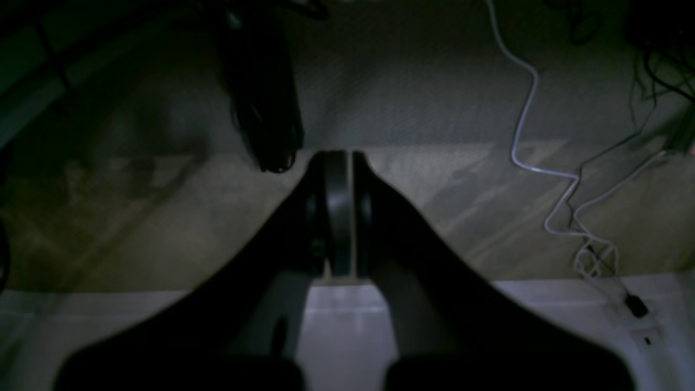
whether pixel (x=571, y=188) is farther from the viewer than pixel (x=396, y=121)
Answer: yes
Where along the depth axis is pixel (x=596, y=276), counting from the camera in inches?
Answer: 12.9 inches
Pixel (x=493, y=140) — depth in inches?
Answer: 8.6 inches
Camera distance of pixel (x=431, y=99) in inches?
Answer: 7.7 inches
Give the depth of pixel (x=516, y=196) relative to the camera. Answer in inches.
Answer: 10.1 inches
